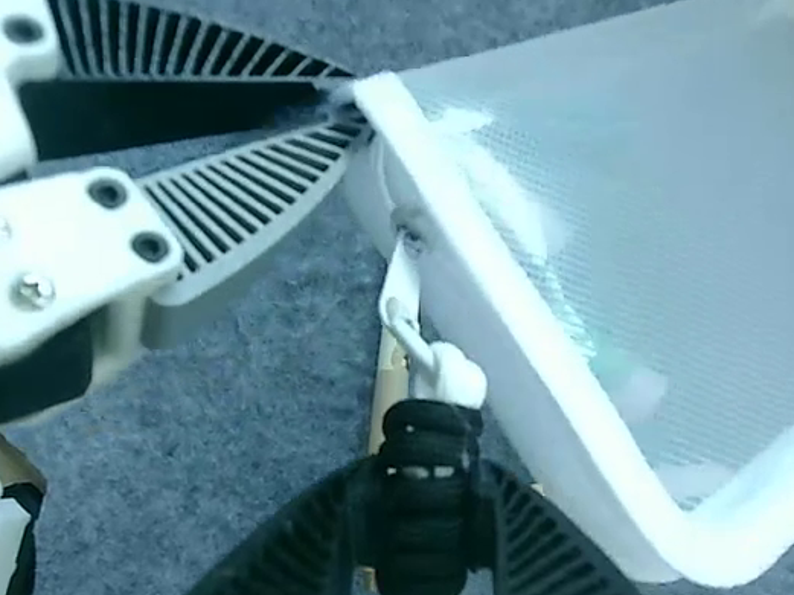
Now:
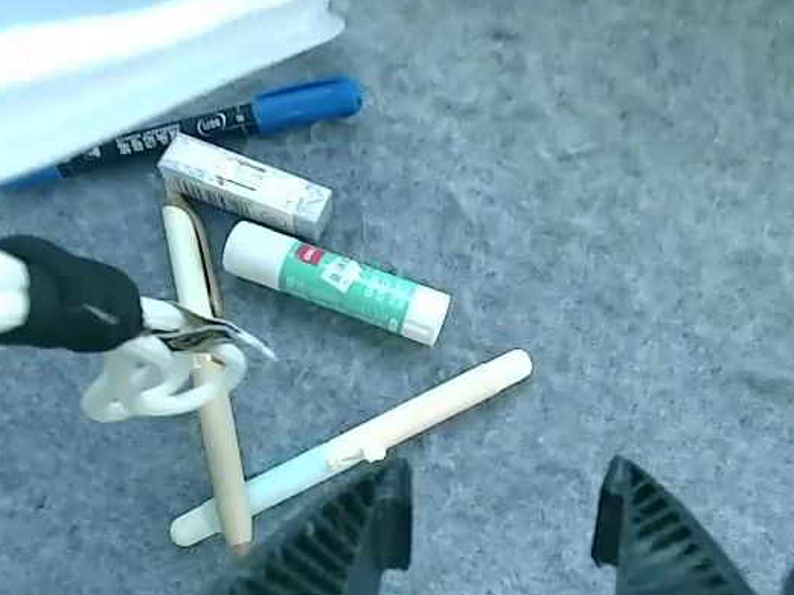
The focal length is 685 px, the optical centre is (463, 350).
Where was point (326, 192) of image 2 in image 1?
[565, 233]
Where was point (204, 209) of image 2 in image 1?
hidden
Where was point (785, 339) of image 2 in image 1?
out of view
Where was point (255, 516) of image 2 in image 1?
hidden
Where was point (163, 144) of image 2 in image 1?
hidden
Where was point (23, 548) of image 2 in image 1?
[137, 491]
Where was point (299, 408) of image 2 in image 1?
hidden
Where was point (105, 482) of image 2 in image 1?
[242, 452]
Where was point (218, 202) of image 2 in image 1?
hidden
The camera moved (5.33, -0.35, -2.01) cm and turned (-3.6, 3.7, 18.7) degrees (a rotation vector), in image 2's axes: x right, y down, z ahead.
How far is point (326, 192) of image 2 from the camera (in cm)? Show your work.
In image 1: (565, 233)
Lens distortion: small
Corrected for the turn = (565, 233) rotated by (3.6, -3.7, -18.7) degrees = (472, 170)
Disparity in x = 472 - 326 = 146 px
Pixels from centre = 472 - 463 = 9 px
Depth = (focal length × move right - pixels from centre × move ahead) / disparity = (685 × 5.33 - 9 × (-2.01)) / 146 = (3651.05 - (-18.09)) / 146 = 3669.14 / 146 = 25.1 cm
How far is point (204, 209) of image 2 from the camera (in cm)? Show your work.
In image 1: hidden, so can't triangulate
Estimated depth ≈ 26.4 cm
